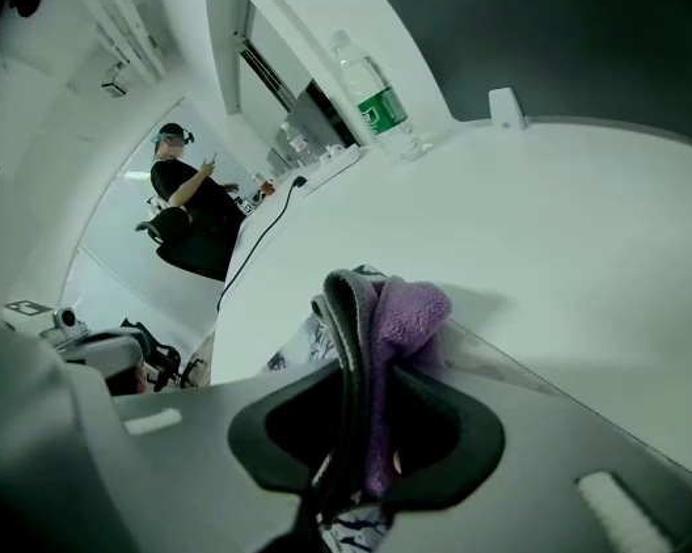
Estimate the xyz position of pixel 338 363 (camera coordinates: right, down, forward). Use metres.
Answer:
(-0.004, 0.045, 0.099)

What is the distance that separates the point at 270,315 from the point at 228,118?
2.865 meters

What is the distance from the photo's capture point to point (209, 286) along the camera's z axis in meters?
2.552

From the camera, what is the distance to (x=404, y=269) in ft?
0.542

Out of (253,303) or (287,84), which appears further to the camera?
(287,84)

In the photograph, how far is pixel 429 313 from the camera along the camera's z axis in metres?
0.100

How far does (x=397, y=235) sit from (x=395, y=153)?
0.593 feet

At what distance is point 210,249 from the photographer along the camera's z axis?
2.842 ft

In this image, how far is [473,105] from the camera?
0.610 feet

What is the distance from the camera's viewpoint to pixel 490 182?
15.1 cm

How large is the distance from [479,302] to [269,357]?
0.705 feet

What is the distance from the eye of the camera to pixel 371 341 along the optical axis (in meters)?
0.099

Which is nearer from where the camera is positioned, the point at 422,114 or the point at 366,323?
the point at 366,323

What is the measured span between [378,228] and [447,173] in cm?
11.3

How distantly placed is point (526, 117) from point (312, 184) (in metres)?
0.522

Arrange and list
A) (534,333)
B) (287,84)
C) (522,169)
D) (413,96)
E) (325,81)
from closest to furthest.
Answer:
1. (534,333)
2. (522,169)
3. (413,96)
4. (325,81)
5. (287,84)

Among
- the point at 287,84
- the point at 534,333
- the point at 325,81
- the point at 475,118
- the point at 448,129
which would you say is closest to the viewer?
the point at 534,333

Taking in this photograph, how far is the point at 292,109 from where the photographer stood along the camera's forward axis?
58.5 centimetres

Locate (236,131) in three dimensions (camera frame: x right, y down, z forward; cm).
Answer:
(-140.9, -173.9, 196.3)

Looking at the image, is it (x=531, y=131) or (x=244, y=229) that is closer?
(x=531, y=131)

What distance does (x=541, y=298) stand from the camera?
0.082m

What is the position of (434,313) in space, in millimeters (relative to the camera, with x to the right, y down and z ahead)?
(47, 21, 100)

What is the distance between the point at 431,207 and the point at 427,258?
0.070 meters
